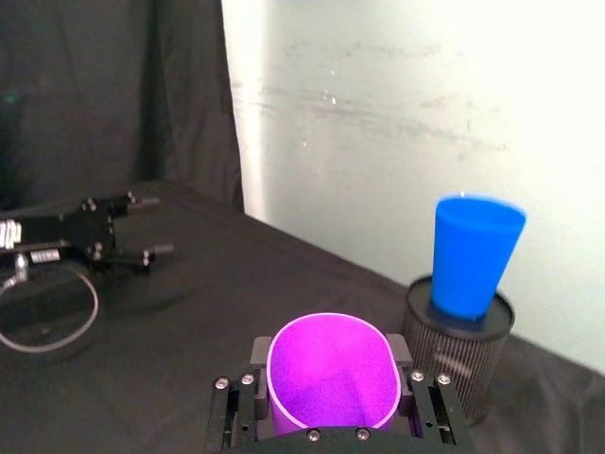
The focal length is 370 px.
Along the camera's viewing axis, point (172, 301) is 0.455 meters out.
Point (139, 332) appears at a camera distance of 0.403 meters.
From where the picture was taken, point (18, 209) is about 0.712 meters away.
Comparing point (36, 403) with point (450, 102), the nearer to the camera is point (36, 403).
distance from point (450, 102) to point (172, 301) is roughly 0.570 meters
